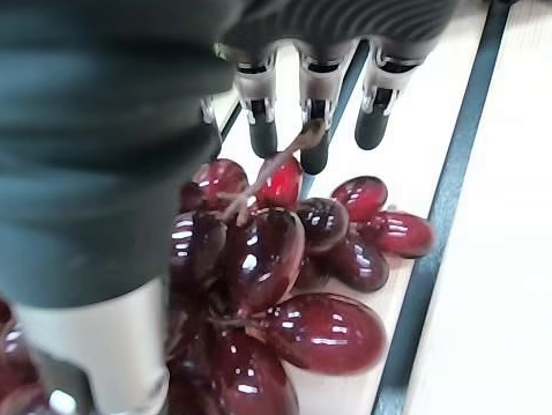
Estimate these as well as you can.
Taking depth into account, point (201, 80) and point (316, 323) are 95 mm apart.
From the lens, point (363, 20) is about 82 mm away.
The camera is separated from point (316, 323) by 125 mm.
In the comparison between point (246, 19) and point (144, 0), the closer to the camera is point (144, 0).
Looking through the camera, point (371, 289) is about 156 mm away.
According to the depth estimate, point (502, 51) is 217 mm from the camera.
